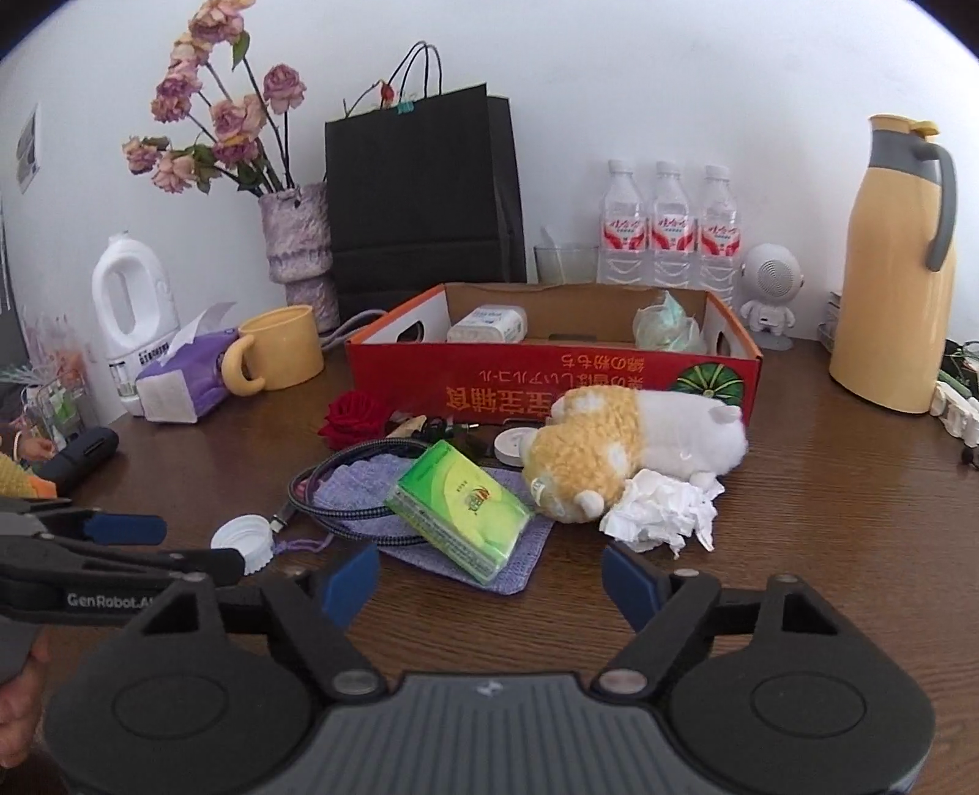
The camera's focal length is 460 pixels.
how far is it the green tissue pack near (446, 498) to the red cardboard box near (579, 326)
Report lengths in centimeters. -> Roughly 36.8 cm.
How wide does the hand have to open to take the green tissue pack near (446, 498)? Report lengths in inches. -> Roughly 2.5 in.
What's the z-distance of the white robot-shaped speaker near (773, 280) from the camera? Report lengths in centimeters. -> Roughly 46.1 cm.
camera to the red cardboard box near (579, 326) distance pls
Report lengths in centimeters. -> Roughly 52.5 cm.
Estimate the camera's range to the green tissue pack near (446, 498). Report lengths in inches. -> Roughly 8.7 in.
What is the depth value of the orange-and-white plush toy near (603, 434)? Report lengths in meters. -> Roughly 0.240 m.
